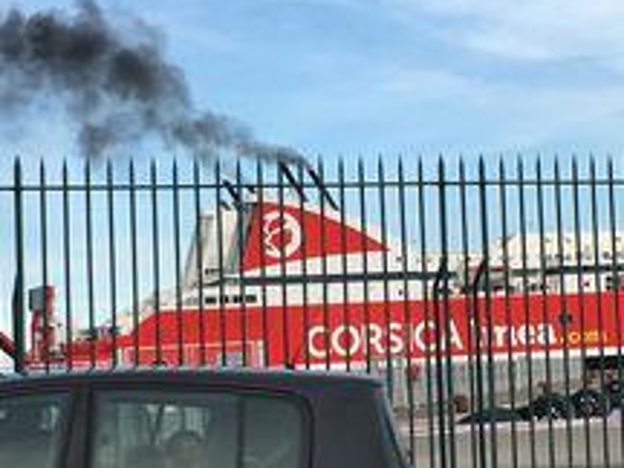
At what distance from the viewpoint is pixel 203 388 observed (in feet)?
19.4

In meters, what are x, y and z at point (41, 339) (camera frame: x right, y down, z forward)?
(-1.87, 0.74, 10.58)

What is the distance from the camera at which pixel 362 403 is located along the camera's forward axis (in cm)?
614

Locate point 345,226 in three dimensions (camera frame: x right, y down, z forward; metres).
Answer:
(0.27, -0.06, 12.17)

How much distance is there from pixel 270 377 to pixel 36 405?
95cm

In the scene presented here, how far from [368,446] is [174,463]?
0.80 metres

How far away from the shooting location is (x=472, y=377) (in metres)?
11.3

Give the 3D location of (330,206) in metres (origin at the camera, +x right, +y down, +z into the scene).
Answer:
(0.15, -0.22, 12.11)

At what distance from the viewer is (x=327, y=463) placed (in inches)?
232

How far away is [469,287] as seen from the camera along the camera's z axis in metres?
11.0

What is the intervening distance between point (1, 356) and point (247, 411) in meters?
5.20

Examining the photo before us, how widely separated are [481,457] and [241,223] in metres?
2.52

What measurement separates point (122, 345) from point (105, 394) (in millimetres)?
10967

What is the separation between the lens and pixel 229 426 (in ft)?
19.3

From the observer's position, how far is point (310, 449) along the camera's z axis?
5.92 m

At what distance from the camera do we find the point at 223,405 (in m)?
5.90

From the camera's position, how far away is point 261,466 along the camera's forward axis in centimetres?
582
